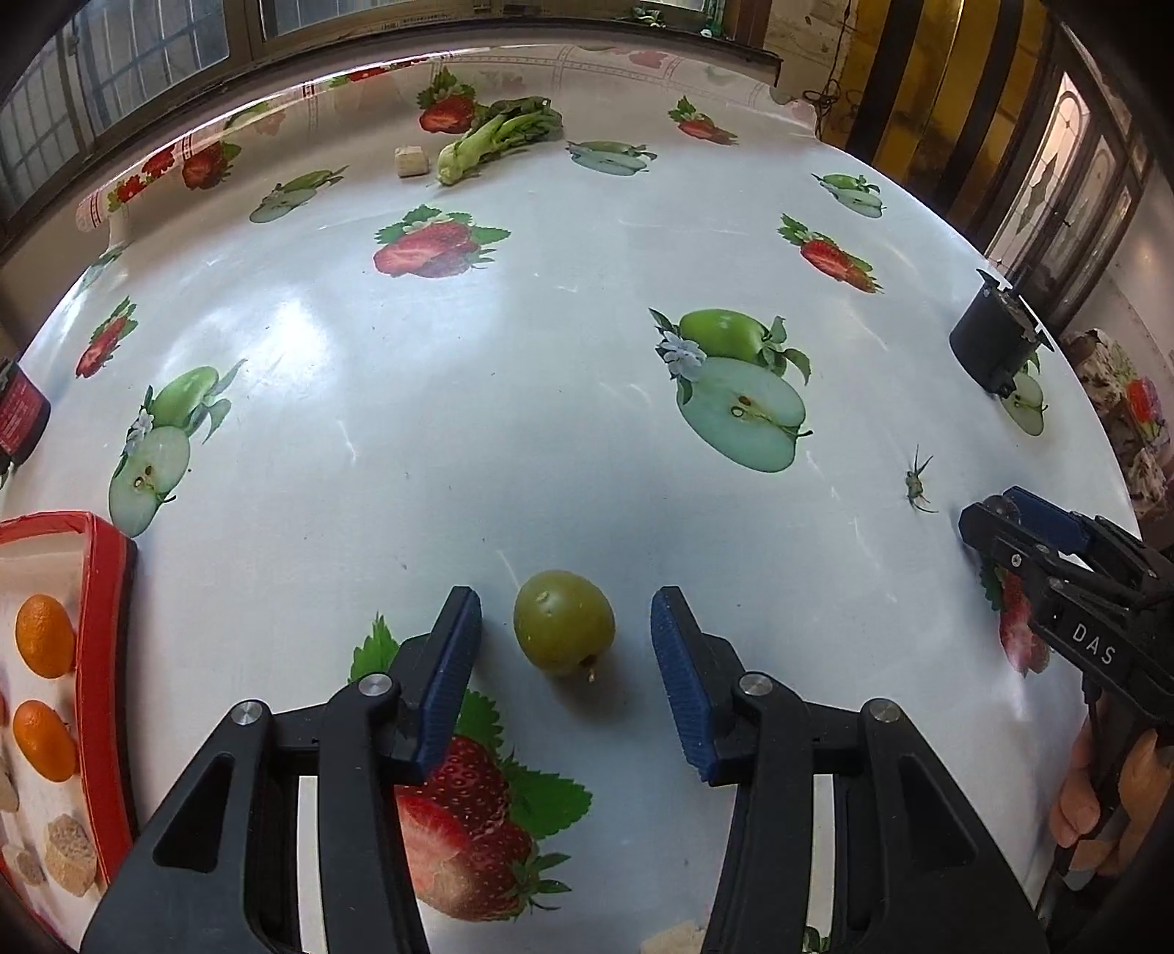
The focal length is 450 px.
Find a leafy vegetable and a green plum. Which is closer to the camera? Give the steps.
Leafy vegetable: pixel (497, 137), depth ≈ 27.1 cm
Green plum: pixel (563, 621), depth ≈ 10.4 cm
Comparison: 10.4 < 27.1
Closer to the camera: green plum
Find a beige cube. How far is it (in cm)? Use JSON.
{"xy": [411, 161], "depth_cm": 25.8}
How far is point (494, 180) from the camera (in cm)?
26.2
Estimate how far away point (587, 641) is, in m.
0.104
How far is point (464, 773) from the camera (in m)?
0.102
